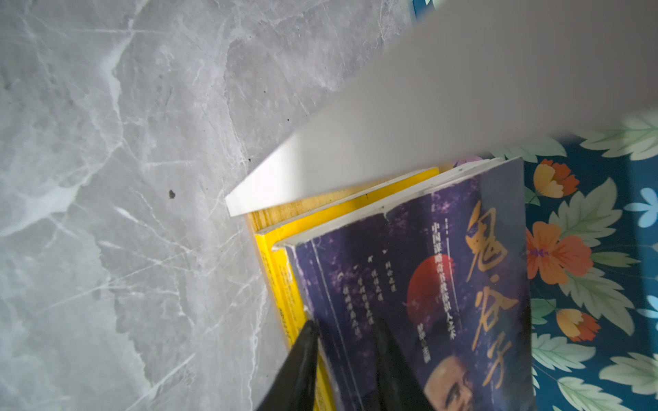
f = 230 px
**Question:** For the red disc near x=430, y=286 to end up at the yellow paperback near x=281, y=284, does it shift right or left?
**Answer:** left

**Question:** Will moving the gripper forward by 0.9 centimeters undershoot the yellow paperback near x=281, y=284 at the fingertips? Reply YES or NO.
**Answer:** YES

